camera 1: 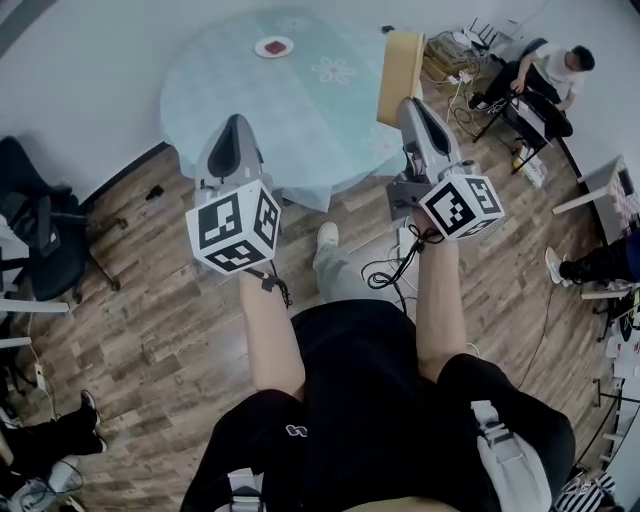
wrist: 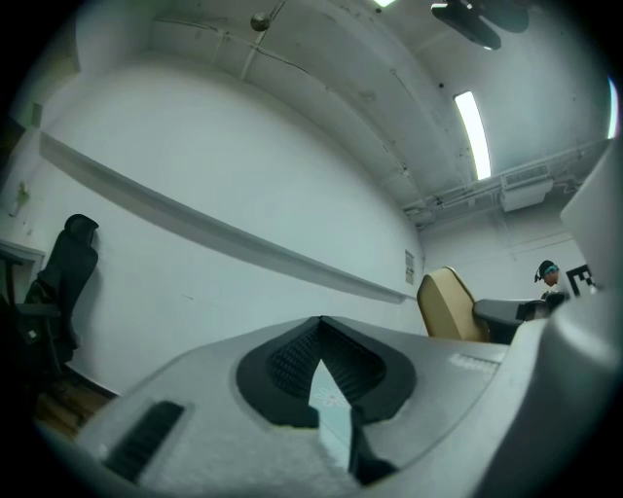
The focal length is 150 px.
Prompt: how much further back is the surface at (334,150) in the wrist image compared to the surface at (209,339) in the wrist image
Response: roughly 0.9 m

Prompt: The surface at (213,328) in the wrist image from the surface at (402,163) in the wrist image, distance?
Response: roughly 2.7 m

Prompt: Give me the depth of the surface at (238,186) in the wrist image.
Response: roughly 0.9 m

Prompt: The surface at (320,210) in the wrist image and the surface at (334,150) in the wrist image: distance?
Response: roughly 1.0 m

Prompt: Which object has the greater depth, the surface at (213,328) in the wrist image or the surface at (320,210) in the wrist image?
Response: the surface at (320,210) in the wrist image

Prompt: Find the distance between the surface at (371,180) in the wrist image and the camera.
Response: roughly 2.0 m

